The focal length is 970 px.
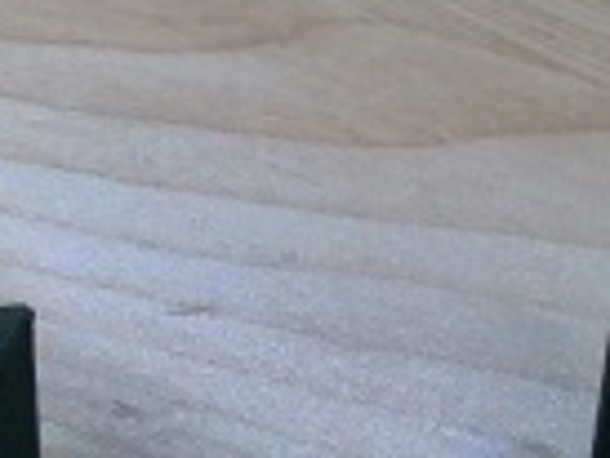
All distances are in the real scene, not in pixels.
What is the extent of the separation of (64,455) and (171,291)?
0.082ft

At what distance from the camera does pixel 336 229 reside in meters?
0.13

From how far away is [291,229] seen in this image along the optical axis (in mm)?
128

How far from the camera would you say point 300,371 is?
11.7 cm

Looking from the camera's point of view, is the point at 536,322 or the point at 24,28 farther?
the point at 24,28

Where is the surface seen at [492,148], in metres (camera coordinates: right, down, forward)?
(0.025, -0.011, 0.136)

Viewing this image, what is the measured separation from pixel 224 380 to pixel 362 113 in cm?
4.5

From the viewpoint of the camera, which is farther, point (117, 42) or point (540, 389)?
point (117, 42)

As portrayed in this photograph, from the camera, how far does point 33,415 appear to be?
0.290ft

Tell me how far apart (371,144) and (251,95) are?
19 millimetres

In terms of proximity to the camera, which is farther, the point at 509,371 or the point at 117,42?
the point at 117,42

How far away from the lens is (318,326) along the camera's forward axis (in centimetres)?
12.0

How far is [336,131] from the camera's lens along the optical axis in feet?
0.45

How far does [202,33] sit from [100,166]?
0.091ft

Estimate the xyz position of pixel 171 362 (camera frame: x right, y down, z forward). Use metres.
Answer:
(-0.016, 0.016, 0.117)

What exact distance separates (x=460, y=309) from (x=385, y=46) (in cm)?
4.4

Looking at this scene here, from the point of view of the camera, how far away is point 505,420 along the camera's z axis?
0.375 ft

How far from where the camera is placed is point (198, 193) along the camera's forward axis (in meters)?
0.13

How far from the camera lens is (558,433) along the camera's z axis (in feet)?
0.37

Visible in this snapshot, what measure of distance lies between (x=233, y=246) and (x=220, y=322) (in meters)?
0.01

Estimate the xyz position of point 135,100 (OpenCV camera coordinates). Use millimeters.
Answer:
(-24, -18, 139)
